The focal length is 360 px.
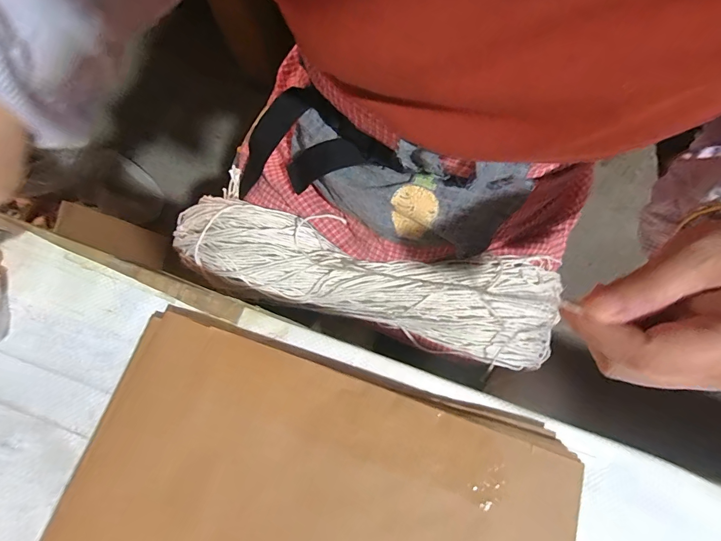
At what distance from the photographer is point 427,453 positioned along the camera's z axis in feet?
0.888

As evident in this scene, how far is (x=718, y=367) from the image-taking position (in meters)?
0.138

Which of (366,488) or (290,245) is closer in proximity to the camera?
(366,488)

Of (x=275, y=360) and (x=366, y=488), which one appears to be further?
(x=275, y=360)

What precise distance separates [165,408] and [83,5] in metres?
0.305

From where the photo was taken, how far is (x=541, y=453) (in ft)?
0.902

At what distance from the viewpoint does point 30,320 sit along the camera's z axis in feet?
1.074

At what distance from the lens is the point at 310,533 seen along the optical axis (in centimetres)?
25.9

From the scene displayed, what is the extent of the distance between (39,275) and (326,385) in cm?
29.0

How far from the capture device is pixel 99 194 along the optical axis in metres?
0.939

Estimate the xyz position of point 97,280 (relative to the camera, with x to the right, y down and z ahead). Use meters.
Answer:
(-0.245, 0.009, 0.334)

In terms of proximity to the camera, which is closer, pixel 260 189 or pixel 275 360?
pixel 275 360

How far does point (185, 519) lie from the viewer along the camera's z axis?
0.265 metres

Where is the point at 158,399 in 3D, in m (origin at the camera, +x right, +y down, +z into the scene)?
(-0.160, 0.103, 0.285)

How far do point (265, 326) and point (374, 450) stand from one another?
0.139 m

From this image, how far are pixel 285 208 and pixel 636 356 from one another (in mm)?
354

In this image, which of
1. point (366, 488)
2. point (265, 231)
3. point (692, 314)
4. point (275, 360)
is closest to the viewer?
point (692, 314)

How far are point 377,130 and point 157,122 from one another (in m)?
0.957

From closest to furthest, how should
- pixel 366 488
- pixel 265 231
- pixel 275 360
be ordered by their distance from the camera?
1. pixel 366 488
2. pixel 275 360
3. pixel 265 231

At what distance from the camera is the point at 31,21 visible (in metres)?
0.237

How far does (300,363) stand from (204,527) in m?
0.133

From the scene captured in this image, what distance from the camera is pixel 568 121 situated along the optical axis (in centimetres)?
18.1

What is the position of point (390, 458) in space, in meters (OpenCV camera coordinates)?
(0.023, 0.142, 0.272)
